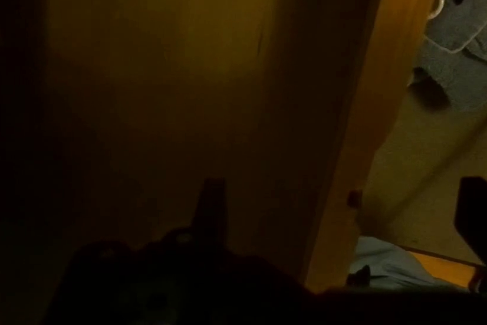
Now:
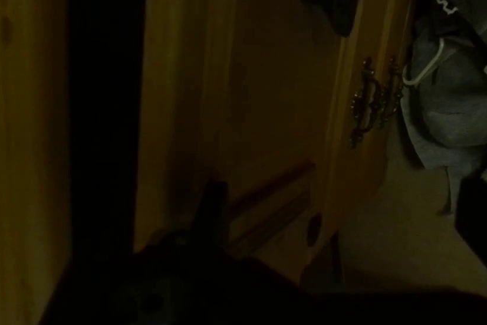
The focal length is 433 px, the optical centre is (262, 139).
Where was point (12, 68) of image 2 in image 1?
out of view
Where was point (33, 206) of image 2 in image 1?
out of view
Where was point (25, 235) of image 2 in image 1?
out of view
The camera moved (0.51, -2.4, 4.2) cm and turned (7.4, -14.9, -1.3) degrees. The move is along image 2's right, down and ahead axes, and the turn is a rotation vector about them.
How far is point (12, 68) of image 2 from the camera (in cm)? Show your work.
In image 1: out of view, so can't triangulate
Estimated depth ≈ 12.1 cm
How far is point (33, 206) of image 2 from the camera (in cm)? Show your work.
In image 1: out of view, so can't triangulate
Estimated depth ≈ 13.5 cm
